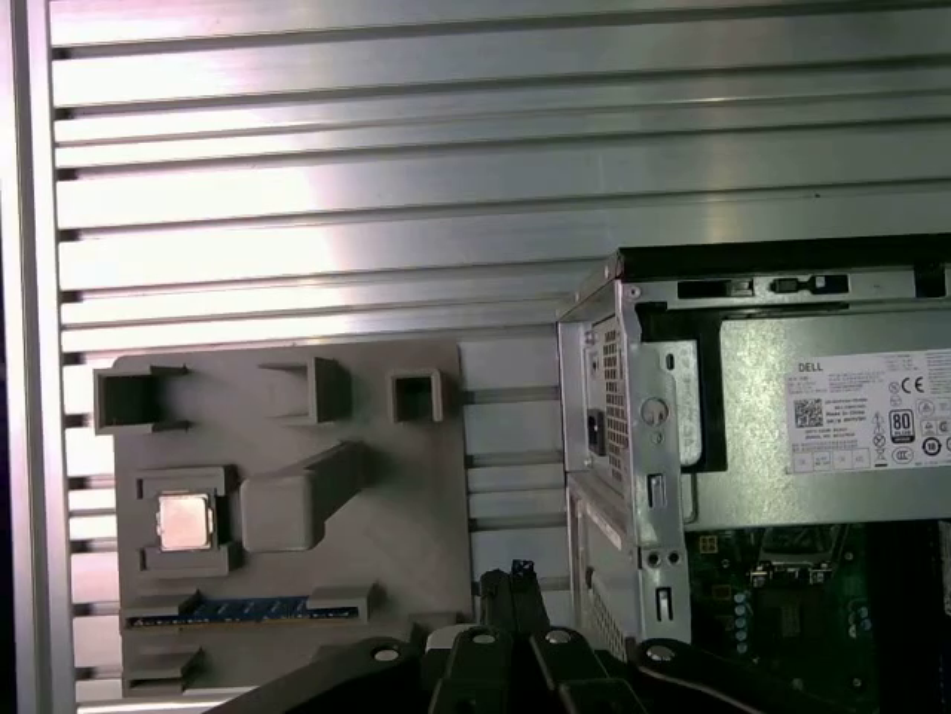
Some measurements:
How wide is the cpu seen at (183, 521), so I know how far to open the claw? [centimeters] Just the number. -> 3.3
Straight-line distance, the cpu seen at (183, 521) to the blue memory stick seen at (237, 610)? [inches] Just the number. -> 2.4
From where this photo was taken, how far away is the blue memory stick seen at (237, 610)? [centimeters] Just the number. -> 34.7
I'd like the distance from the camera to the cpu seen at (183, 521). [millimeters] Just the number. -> 351
